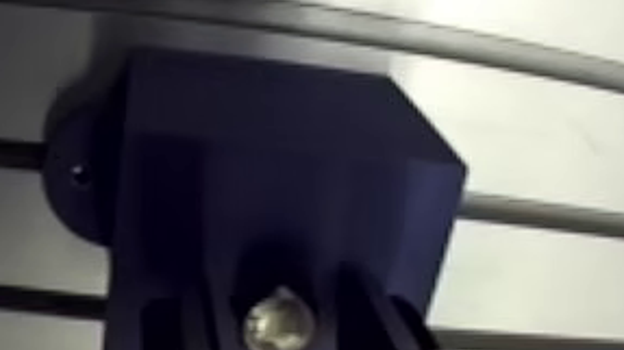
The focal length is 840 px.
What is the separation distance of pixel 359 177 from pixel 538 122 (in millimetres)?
103

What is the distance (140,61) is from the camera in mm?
212

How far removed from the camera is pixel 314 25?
0.782 feet

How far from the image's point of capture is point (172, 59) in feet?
0.719

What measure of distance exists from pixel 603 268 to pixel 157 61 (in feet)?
0.561

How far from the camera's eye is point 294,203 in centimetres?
17.5

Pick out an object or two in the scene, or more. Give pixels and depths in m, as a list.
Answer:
- dark blue block (279, 179): 0.173 m

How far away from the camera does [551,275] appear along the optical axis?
0.280 m

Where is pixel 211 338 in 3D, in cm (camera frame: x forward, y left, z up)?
(14.7, 1.8, -2.9)

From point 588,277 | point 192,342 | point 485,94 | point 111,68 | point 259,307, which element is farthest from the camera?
point 588,277

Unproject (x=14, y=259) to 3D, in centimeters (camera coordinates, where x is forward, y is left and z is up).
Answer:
(24.6, 9.2, -2.6)

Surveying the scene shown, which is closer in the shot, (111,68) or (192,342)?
(192,342)

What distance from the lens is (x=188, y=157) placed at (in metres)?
0.167

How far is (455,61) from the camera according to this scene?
0.245 meters

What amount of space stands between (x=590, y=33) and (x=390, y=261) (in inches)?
4.46

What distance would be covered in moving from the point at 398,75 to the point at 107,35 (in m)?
0.084

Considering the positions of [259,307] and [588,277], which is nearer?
[259,307]

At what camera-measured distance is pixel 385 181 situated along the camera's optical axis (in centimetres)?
17.8
